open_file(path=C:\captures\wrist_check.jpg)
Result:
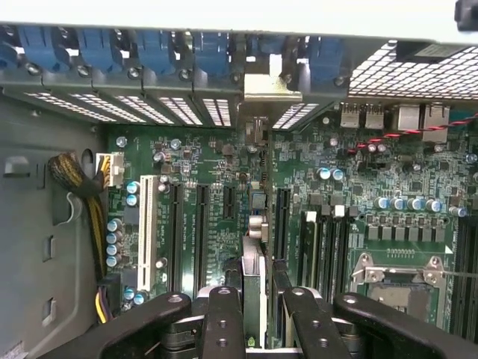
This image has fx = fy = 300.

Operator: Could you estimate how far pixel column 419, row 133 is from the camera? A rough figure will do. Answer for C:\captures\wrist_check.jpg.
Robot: Around 198 mm
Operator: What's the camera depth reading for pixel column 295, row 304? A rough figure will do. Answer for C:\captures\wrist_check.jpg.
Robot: Around 98 mm
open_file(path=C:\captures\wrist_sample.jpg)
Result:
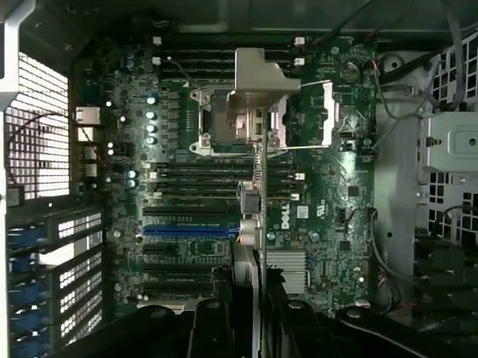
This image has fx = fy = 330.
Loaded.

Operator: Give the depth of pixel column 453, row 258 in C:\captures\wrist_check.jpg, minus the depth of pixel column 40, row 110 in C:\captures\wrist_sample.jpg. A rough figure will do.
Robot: -37 mm
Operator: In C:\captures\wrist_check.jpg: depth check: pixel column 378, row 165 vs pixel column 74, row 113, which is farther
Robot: Pixel column 378, row 165
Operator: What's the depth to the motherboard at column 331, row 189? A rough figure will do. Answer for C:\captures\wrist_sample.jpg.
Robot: Around 353 mm
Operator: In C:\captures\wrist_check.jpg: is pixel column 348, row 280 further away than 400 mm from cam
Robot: No
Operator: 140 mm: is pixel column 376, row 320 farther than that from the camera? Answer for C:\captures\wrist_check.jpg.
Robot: No
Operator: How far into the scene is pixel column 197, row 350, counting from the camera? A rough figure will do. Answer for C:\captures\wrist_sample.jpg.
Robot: Around 79 mm
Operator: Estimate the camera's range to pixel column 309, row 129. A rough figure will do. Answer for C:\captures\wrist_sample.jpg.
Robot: Around 351 mm
